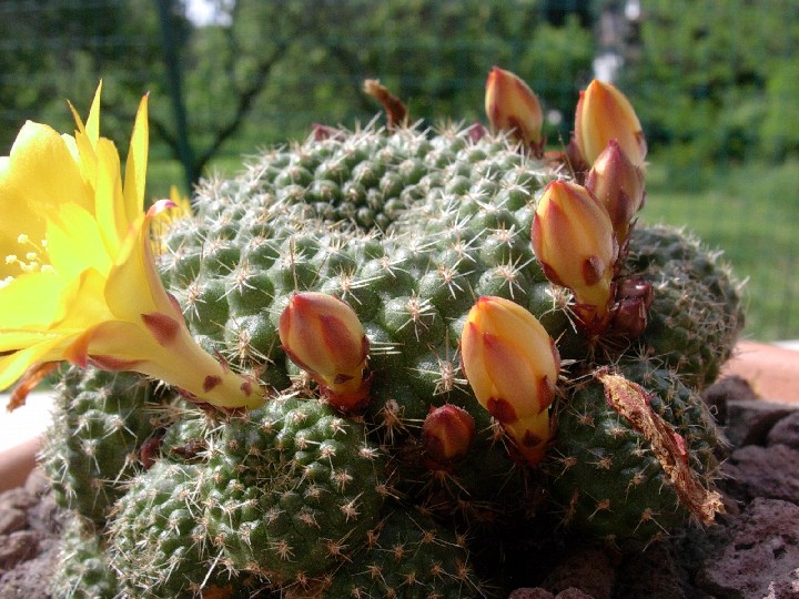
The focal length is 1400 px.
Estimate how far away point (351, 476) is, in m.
0.185
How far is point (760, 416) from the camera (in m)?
0.244
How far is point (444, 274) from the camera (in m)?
0.195
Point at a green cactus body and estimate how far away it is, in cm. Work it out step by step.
Location: (372, 273)
Edge pixels: (199, 200), (558, 333)
Apparent size = sqrt((558 - 199)^2 + (333 - 200)^2) = 383 px
True size ≈ 5.6 cm
Distance = focal length * true size / apparent size = 1400 * 5.6 / 383 = 20.5 cm
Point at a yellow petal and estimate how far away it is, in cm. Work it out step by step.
Location: (137, 163)
Edge pixels: (131, 221), (145, 95)
Apparent size = sqrt((145 - 131)^2 + (221 - 95)^2) = 127 px
True size ≈ 1.6 cm
Distance = focal length * true size / apparent size = 1400 * 1.6 / 127 = 17.6 cm
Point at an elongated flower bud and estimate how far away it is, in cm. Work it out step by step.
Location: (512, 369)
Edge pixels: (487, 296), (538, 460)
Apparent size = sqrt((538 - 487)^2 + (460 - 296)^2) = 172 px
True size ≈ 2.2 cm
Distance = focal length * true size / apparent size = 1400 * 2.2 / 172 = 17.9 cm
